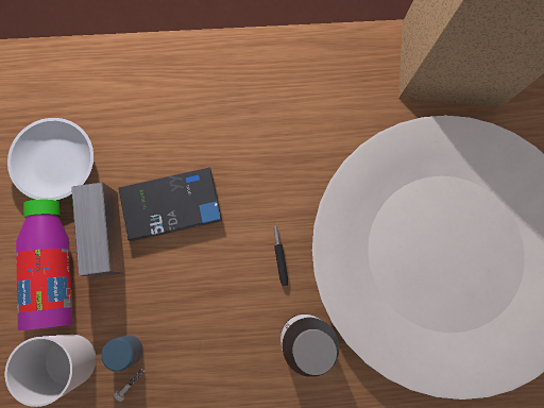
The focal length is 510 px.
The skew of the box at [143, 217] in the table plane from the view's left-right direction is 13°.
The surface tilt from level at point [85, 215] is 0°.
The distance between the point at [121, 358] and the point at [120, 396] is 45 mm.
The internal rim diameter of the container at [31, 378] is 49 mm.
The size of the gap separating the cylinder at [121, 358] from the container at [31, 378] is 15 mm.
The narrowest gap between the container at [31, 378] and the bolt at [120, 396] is 27 mm.
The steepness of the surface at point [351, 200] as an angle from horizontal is 23°.
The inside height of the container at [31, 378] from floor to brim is 63 mm.
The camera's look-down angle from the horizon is 80°.
